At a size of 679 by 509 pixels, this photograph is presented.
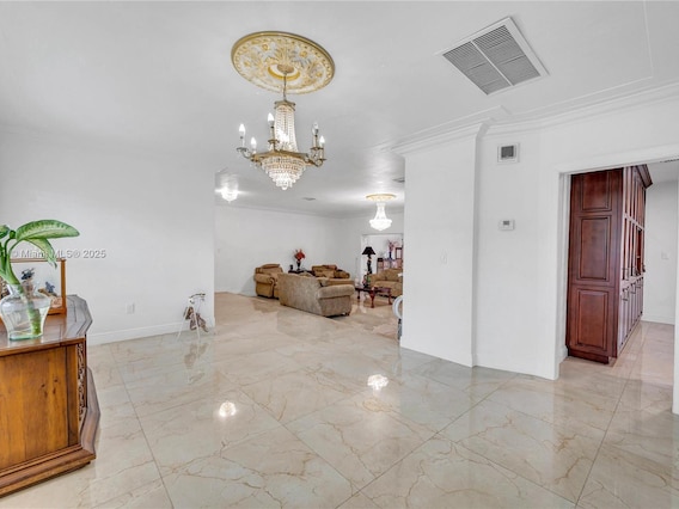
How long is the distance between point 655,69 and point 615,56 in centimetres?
41

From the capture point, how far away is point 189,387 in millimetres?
2933

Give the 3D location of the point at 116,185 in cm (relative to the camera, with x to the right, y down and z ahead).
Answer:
(-299, -92, 426)

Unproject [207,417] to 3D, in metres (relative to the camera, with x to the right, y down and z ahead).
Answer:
(-1.01, 1.24, 2.43)

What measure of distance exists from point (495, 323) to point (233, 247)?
7692 mm

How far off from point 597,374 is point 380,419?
257 cm

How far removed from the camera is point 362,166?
4948mm

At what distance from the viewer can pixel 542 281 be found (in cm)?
326

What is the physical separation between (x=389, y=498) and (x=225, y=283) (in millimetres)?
8468

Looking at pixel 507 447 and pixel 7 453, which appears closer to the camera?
pixel 7 453

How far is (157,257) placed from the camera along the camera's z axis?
181 inches

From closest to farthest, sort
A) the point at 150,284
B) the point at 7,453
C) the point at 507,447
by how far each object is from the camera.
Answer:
the point at 7,453 < the point at 507,447 < the point at 150,284

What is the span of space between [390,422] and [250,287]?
797cm

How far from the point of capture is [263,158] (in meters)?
2.57

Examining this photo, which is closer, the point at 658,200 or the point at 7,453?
the point at 7,453

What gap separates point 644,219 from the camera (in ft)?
19.0

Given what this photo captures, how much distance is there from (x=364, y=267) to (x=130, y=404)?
9.21m

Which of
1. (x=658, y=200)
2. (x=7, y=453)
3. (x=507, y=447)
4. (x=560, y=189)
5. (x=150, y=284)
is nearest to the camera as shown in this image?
(x=7, y=453)

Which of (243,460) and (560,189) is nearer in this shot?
(243,460)

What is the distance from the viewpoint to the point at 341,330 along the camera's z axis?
511 cm

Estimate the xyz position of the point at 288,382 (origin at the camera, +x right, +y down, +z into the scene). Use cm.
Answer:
(-49, 123, 307)

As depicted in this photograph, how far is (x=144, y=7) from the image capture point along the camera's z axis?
172cm

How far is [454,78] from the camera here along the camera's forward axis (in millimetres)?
2460
